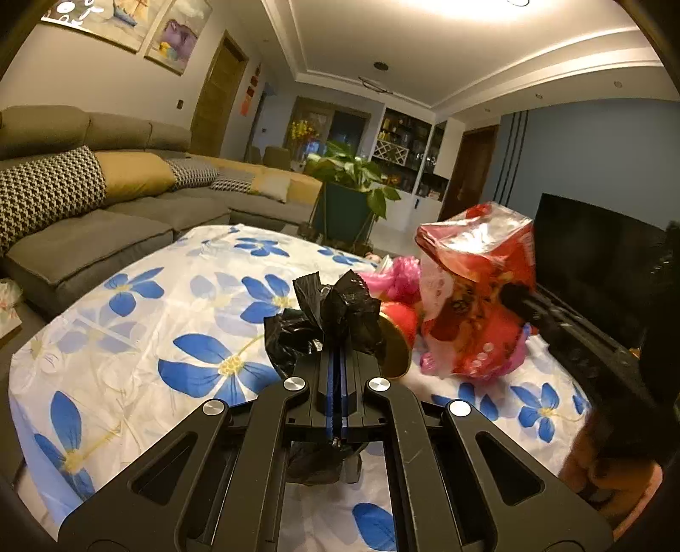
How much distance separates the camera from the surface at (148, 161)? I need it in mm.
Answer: 1184 mm
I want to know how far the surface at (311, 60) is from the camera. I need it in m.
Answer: 3.285 m
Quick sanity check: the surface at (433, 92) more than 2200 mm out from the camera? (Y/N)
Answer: Y
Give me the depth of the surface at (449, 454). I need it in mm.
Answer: 57 mm
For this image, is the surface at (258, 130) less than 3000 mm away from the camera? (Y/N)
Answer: N
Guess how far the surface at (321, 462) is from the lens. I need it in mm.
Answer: 87 mm
